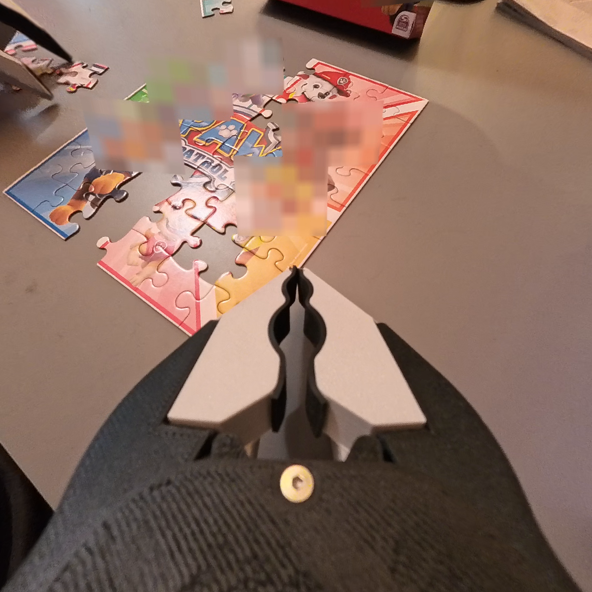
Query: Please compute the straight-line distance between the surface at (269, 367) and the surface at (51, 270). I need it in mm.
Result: roughly 196 millimeters
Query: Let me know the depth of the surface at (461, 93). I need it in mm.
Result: roughly 231 millimeters
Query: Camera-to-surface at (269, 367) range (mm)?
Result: roughly 78 millimeters
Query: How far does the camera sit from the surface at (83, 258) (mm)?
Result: roughly 190 millimeters
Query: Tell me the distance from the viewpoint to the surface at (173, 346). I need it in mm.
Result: roughly 164 millimeters
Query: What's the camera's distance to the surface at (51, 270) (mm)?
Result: roughly 188 millimeters
